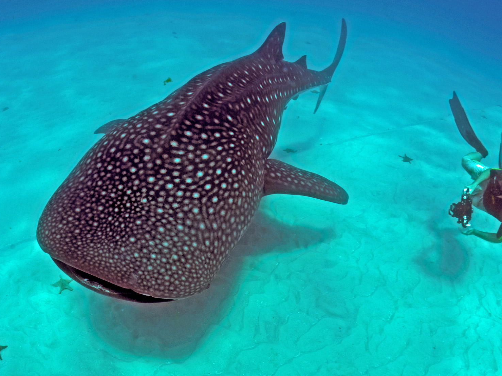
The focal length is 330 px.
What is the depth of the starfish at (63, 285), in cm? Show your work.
Edge pixels: (50, 284), (73, 289)
True size ≈ 32.5 cm
Size in pixels = √((73 − 50)² + (289 − 284)²) = 24 px
Distance = focal length × true size / size in pixels = 330 × 32.5 / 24 = 446.9 cm
